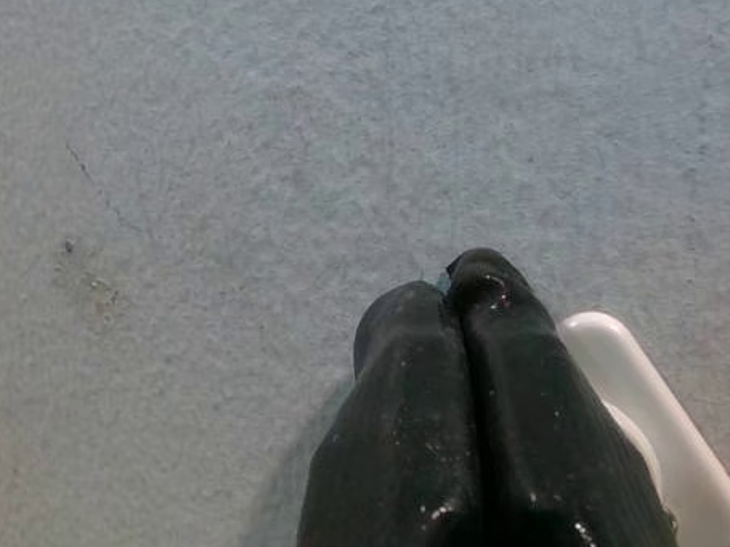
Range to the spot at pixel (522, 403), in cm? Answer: 6.5 cm
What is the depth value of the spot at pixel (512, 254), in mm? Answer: 102 mm
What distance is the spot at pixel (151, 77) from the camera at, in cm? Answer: 12.7 cm
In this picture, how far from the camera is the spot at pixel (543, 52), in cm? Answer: 9.9 cm
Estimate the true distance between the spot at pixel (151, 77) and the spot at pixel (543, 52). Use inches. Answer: 2.9 in
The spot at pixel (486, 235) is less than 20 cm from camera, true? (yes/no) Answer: Yes
